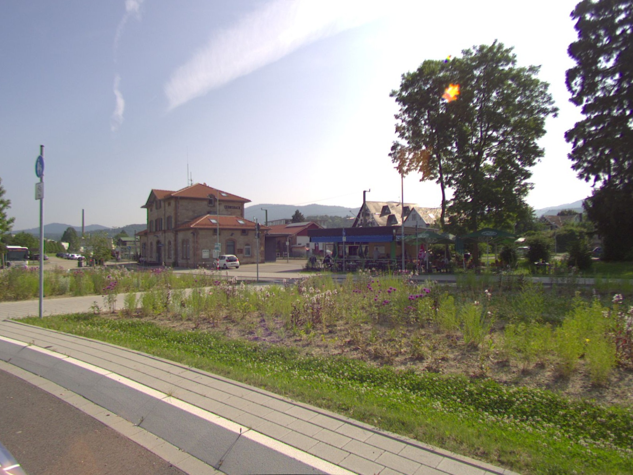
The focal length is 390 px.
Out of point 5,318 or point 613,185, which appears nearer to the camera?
point 5,318

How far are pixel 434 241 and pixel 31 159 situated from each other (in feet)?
83.3

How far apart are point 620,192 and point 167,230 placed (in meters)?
46.0

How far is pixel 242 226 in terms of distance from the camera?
1852 inches

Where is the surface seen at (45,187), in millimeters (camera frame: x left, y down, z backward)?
(5173, -924, -7232)

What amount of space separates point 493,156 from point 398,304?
23194 millimetres

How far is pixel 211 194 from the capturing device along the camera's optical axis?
5134cm

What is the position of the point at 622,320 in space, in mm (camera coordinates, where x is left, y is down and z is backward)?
(-4334, 1138, -5899)

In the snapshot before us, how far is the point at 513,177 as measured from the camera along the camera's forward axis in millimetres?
26794

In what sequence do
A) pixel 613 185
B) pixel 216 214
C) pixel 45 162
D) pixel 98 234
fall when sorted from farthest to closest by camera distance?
pixel 216 214, pixel 613 185, pixel 98 234, pixel 45 162

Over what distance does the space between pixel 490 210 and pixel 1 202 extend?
109ft

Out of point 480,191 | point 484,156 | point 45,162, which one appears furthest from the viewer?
point 484,156

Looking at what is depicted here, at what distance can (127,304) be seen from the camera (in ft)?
33.8

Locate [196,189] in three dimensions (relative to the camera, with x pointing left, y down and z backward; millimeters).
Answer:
(16358, -6362, -52733)

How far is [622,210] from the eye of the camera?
32.8 metres

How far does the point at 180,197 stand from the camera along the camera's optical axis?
4804cm

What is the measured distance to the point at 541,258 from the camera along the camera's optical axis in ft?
106

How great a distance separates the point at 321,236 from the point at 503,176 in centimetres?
1510

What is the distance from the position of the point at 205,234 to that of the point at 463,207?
2890 centimetres

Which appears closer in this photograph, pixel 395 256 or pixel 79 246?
pixel 79 246

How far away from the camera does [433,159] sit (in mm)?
36232

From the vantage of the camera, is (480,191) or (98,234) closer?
(98,234)

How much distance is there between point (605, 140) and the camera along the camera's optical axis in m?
28.3
